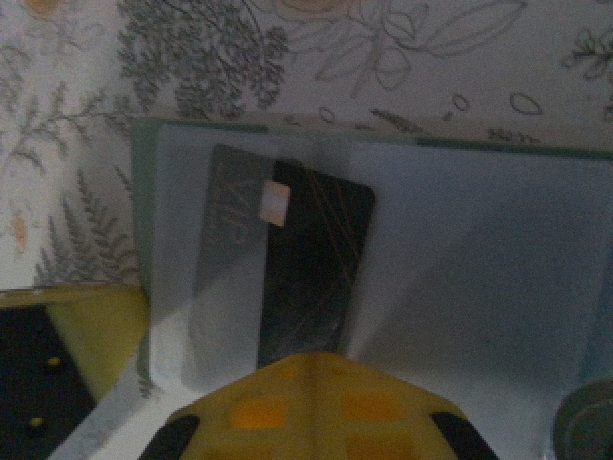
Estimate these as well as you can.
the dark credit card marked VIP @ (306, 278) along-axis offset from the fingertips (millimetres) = 15
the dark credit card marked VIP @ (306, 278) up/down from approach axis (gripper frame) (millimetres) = 18 up
